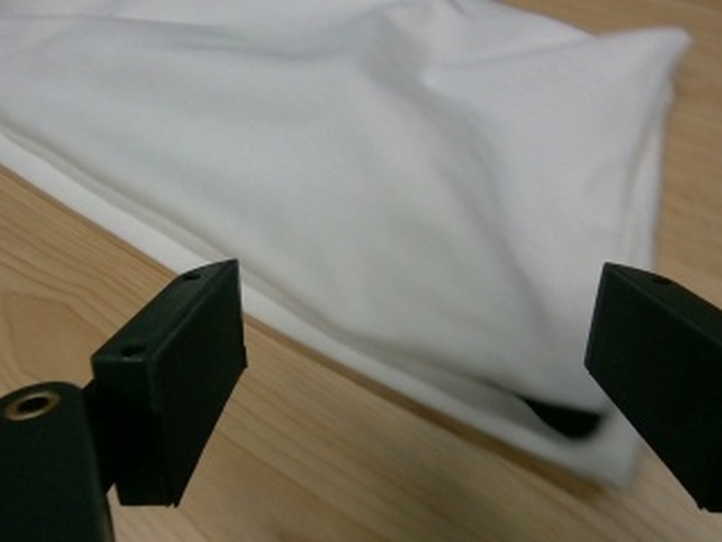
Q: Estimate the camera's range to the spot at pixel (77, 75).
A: around 202 mm
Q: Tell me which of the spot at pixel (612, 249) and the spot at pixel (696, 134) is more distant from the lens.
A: the spot at pixel (696, 134)
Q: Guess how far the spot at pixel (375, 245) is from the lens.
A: around 163 mm
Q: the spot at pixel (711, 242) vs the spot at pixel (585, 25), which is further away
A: the spot at pixel (585, 25)
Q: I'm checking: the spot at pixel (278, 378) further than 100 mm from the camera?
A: yes
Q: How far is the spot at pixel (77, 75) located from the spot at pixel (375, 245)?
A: around 147 mm
